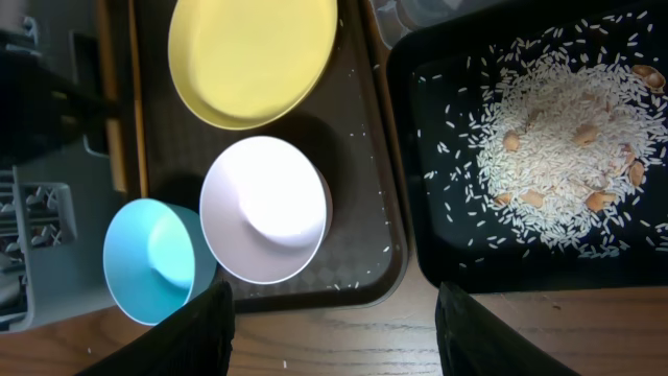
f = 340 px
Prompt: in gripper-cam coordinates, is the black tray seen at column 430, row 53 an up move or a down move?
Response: Up

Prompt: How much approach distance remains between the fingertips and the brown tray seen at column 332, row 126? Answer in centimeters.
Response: 22.3 cm

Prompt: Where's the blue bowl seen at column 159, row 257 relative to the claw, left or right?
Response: Left

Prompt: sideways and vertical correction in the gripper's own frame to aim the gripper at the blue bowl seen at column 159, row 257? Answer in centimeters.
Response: 18.9 cm left, 15.2 cm down

